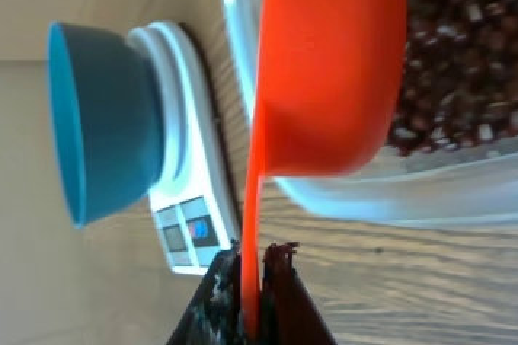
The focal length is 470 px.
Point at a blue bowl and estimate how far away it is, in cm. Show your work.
Position in the image: (101, 77)
Edges: (95, 28), (118, 210)
Size in pixels = sqrt((118 - 95)**2 + (210 - 28)**2) = 183 px
Real size ~ 13.8 cm
Depth = focal length * real size / size in pixels = 470 * 13.8 / 183 = 35.4 cm
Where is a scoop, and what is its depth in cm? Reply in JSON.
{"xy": [333, 9], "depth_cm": 9.2}
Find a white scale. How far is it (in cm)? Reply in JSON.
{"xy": [188, 195], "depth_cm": 37.6}
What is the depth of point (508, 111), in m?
0.129
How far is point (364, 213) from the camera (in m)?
0.127
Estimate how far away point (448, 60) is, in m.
0.141
